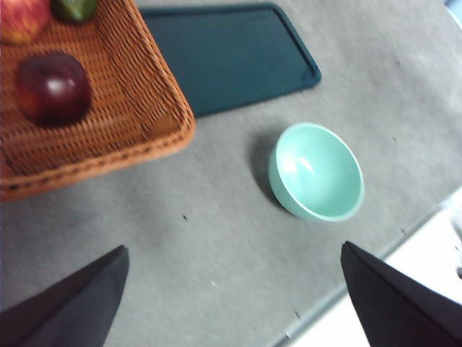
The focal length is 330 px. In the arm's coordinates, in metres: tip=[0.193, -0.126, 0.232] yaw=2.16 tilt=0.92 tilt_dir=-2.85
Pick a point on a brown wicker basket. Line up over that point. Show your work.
Brown wicker basket: pixel (138, 121)
Going straight down, the gripper lands at: (152, 315)
Gap right in the picture ≈ -0.042 m
Gap up in the picture ≈ 0.191 m
Picture right, in the arm's axes = (cos(yaw), sin(yaw)) = (cos(2.16), sin(2.16)) = (-0.556, 0.831)
Picture up, in the arm's axes = (-sin(yaw), cos(yaw)) = (-0.831, -0.556)
Move = gap right · picture right + gap up · picture up = -0.042 · (-0.556, 0.831) + 0.191 · (-0.831, -0.556) = (-0.135, -0.141) m
Target = tip + move = (0.193, -0.126) + (-0.135, -0.141) = (0.058, -0.267) m
Distance to move = √((-0.135)² + (-0.141)²) = 0.195 m
Lined up already (within 0.02 m)? 0.195 ≥ 0.02, so no
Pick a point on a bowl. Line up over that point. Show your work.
Bowl: pixel (316, 181)
Going straight down, the gripper lands at: (152, 315)
Gap right in the picture ≈ 0.190 m
Gap up in the picture ≈ 0.170 m
Picture right, in the arm's axes = (cos(yaw), sin(yaw)) = (cos(2.16), sin(2.16)) = (-0.556, 0.831)
Picture up, in the arm's axes = (-sin(yaw), cos(yaw)) = (-0.831, -0.556)
Move = gap right · picture right + gap up · picture up = 0.190 · (-0.556, 0.831) + 0.170 · (-0.831, -0.556) = (-0.247, 0.063) m
Target = tip + move = (0.193, -0.126) + (-0.247, 0.063) = (-0.054, -0.063) m
Distance to move = √((-0.247)² + 0.063²) = 0.255 m
Lined up already (within 0.02 m)? 0.255 ≥ 0.02, so no
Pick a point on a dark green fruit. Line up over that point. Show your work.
Dark green fruit: pixel (68, 14)
Going straight down, the gripper lands at: (152, 315)
Gap right in the picture ≈ -0.128 m
Gap up in the picture ≈ 0.272 m
Picture right, in the arm's axes = (cos(yaw), sin(yaw)) = (cos(2.16), sin(2.16)) = (-0.556, 0.831)
Picture up, in the arm's axes = (-sin(yaw), cos(yaw)) = (-0.831, -0.556)
Move = gap right · picture right + gap up · picture up = -0.128 · (-0.556, 0.831) + 0.272 · (-0.831, -0.556) = (-0.155, -0.258) m
Target = tip + move = (0.193, -0.126) + (-0.155, -0.258) = (0.038, -0.384) m
Distance to move = √((-0.155)² + (-0.258)²) = 0.301 m
Lined up already (within 0.02 m)? 0.301 ≥ 0.02, so no
